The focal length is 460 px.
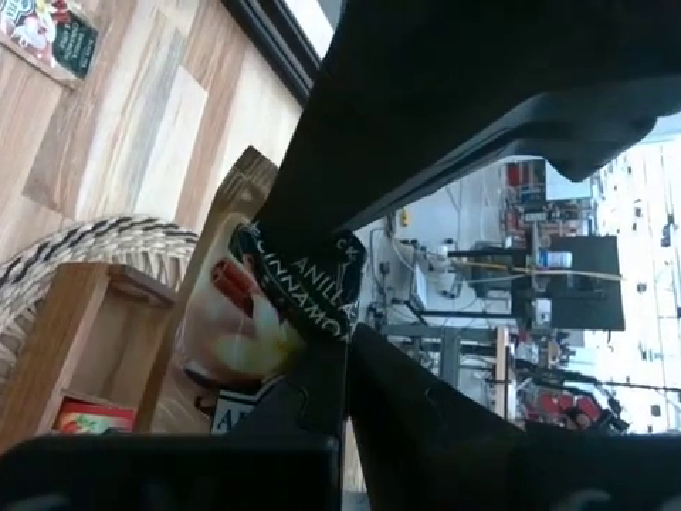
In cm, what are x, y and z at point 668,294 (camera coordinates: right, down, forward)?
(227.1, 27.2, 338.4)

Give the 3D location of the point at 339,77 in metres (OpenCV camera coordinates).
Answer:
(0.000, -0.034, 0.088)

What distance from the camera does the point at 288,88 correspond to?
600 millimetres

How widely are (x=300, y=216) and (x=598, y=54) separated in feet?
0.188

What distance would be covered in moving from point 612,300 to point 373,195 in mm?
3376

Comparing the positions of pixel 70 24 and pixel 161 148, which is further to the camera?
pixel 161 148

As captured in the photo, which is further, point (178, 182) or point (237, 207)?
point (178, 182)

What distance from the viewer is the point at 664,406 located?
3232 millimetres

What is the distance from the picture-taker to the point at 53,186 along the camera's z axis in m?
0.303

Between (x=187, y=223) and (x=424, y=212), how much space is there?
3302 mm

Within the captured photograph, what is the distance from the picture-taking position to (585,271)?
3.088 m

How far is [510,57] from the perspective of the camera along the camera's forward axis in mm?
76

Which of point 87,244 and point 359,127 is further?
point 87,244

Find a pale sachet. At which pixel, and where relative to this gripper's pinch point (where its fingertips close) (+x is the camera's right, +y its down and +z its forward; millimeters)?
[257, 307], offset (-19, -8, -10)

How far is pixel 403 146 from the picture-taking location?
0.085 meters

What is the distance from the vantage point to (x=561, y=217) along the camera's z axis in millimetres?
3583

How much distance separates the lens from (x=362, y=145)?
0.089 m

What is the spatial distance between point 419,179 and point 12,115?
30.5 cm
